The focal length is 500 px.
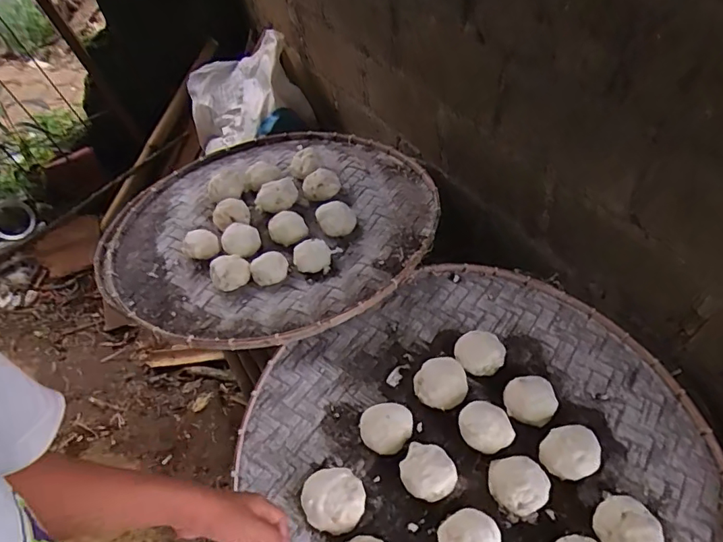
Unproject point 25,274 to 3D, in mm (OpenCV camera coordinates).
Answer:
(-1151, 10, 1698)

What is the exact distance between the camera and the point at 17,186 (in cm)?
170.8

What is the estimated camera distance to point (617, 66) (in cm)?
70.9

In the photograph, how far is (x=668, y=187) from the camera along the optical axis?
28.84 inches

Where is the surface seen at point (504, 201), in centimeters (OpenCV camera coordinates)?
(31.8, -15.4, 110.5)

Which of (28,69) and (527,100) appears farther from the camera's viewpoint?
(28,69)

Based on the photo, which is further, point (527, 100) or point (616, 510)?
point (527, 100)

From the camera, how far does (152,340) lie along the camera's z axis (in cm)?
158.5

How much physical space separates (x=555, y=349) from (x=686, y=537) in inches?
12.45

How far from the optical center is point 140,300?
0.953 m

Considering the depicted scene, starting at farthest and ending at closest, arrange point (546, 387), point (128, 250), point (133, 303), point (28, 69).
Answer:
point (28, 69)
point (128, 250)
point (133, 303)
point (546, 387)

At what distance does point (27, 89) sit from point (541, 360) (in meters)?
2.612

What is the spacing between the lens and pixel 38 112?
1663 mm

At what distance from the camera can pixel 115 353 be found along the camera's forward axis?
1.571m

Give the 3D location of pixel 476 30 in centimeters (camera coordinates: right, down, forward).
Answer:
(20.6, -43.1, 88.9)

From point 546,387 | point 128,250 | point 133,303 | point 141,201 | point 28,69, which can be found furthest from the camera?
point 28,69

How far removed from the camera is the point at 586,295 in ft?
3.280

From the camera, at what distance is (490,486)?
2.278 ft

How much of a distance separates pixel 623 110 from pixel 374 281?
1.580ft

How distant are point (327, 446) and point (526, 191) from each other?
63.1cm

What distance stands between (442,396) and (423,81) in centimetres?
71.9

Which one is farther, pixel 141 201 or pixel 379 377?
pixel 141 201

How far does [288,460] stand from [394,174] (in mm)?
687
